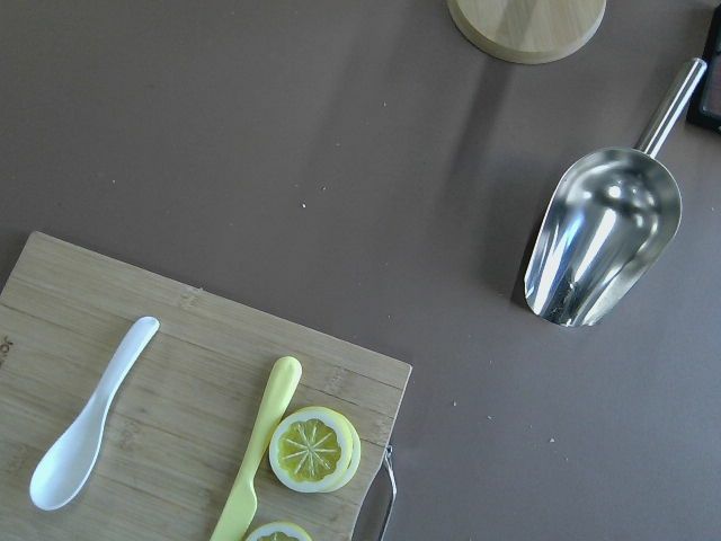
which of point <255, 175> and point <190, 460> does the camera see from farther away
point <255, 175>
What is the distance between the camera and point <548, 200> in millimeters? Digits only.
454
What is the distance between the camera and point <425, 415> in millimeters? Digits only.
414
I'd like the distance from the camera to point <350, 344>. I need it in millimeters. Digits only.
409
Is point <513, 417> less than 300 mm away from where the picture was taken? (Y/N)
N
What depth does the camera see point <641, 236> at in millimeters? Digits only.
418
